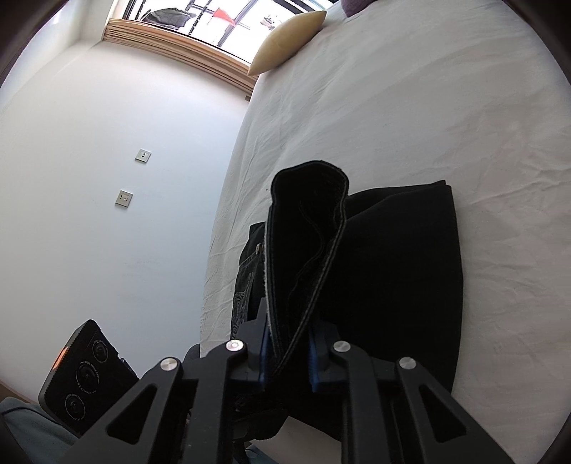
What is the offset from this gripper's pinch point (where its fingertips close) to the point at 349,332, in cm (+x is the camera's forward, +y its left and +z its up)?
(2.3, -4.7, -2.9)

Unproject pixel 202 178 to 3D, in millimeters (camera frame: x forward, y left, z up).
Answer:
(1400, 582, 467)

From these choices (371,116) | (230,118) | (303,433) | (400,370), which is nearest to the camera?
(400,370)

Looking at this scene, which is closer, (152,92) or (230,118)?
(152,92)

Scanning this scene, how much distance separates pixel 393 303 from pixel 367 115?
24.1 centimetres

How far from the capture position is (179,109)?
4.596ft

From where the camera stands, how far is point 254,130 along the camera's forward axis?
567 millimetres

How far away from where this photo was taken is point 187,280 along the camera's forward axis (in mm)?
1143

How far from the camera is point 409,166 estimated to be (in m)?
0.175

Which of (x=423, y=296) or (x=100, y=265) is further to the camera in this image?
(x=100, y=265)

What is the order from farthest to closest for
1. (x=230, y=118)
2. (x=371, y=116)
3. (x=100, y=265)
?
(x=230, y=118), (x=100, y=265), (x=371, y=116)

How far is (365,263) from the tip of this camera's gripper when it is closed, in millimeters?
69

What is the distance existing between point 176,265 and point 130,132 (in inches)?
39.49

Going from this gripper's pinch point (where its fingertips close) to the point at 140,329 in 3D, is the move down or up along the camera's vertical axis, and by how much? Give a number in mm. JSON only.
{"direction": "down", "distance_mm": 392}

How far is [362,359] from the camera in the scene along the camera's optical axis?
7.1 centimetres

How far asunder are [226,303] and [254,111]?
0.639 metres

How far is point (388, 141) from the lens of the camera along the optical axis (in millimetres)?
203

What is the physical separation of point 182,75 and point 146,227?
5.473 ft

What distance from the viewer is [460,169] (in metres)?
0.131

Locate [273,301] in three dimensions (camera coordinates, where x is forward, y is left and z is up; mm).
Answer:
(97, 6, -24)

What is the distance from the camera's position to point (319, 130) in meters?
0.317

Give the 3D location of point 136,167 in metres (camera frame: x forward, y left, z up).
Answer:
(1.076, 0.940, 0.495)

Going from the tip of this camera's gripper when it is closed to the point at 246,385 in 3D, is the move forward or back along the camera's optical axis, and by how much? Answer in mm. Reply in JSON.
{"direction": "back", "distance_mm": 61}

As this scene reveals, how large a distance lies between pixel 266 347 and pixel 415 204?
0.138m

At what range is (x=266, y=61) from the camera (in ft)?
2.176

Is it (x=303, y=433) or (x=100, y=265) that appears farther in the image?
(x=100, y=265)

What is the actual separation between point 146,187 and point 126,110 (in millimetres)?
737
